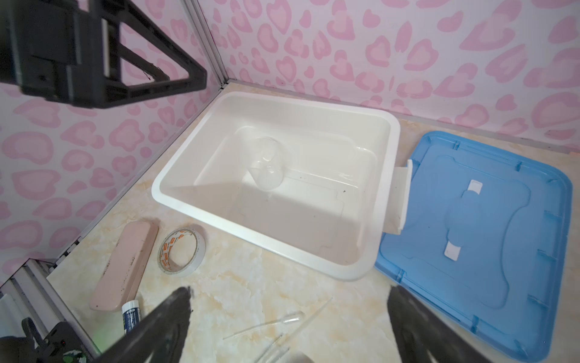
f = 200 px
A stop to keep the tape roll from being dragged toward the gripper should go on which side of the tape roll, left or right, in the camera's view? Answer: Right
If a curtain were drawn across the photo starting from the left edge, would the tape roll be hidden before the centre is? Answer: Yes
